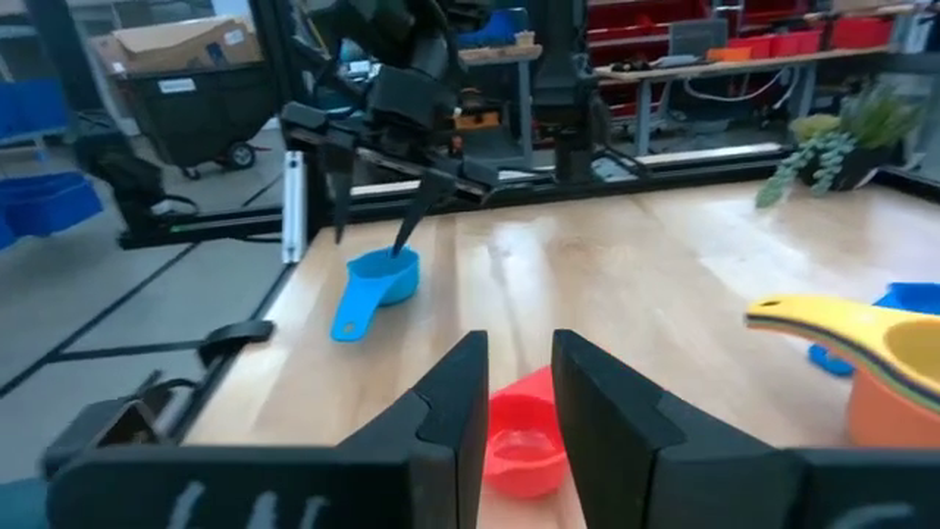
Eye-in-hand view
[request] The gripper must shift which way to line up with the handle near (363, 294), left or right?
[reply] Left.
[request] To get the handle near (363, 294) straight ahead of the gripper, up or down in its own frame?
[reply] Down.
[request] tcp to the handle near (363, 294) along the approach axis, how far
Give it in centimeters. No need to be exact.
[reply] 27 cm.
